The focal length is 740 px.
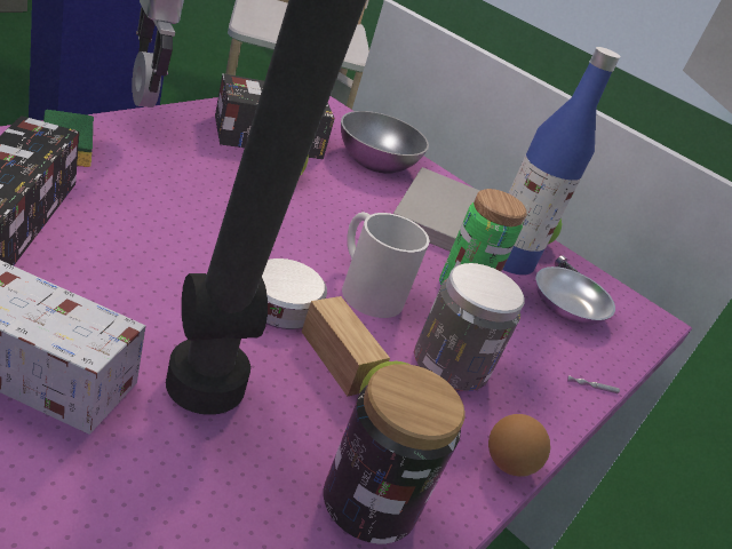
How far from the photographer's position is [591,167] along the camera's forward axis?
1206 millimetres

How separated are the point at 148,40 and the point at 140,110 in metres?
0.141

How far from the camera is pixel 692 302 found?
3.813 feet

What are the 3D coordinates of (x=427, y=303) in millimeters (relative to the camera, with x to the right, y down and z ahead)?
(73, 35, 882)

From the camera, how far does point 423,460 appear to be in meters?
0.529

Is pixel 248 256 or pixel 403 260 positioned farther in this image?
pixel 403 260

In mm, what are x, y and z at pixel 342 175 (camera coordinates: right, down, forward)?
(-34, -146, 1086)

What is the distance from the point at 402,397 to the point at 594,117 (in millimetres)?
513

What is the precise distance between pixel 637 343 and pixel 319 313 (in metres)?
0.446

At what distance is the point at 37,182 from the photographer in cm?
73.5

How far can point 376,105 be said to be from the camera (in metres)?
1.453

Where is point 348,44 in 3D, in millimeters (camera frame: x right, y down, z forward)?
(-10, -136, 435)

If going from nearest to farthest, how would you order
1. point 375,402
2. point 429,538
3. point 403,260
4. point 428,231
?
point 375,402, point 429,538, point 403,260, point 428,231

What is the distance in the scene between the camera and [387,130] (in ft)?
3.887

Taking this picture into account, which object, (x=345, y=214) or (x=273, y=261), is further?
(x=345, y=214)

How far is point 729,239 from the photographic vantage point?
3.612 ft

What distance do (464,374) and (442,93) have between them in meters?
0.742

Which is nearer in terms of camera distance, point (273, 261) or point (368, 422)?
point (368, 422)

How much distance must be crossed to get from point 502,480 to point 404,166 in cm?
54.8

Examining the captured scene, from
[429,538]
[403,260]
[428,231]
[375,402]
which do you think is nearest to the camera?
[375,402]

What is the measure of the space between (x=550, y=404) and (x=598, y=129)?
56.3 cm

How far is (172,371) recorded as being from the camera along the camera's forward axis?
24.99 inches

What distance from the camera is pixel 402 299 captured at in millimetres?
830
